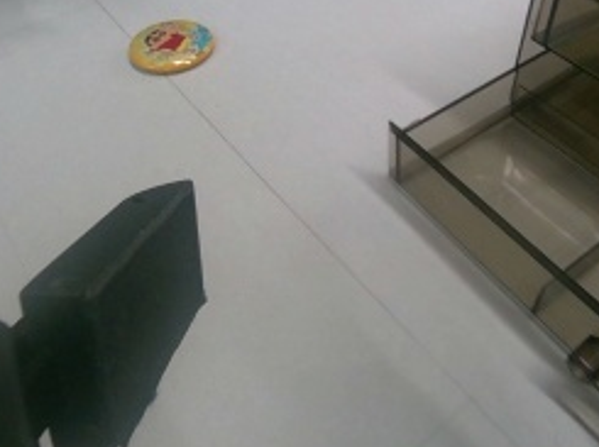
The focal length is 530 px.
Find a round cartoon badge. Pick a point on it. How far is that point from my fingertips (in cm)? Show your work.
Where the fingertips would meet: at (403, 211), depth ≈ 11.2 cm
Round cartoon badge: at (172, 45), depth ≈ 27.7 cm
Forward = object depth - fingertip depth = 27.7 - 11.2 = 16.5 cm
Right of the fingertips ≈ -10.7 cm
Down from the fingertips ≈ -7.7 cm
Straight-line distance = √(forward² + right² + down²) = √(16.5² + (-10.7)² + (-7.7)²) = 21.1 cm
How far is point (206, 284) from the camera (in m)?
0.19
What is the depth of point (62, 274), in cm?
6.6
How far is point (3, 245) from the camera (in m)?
0.20
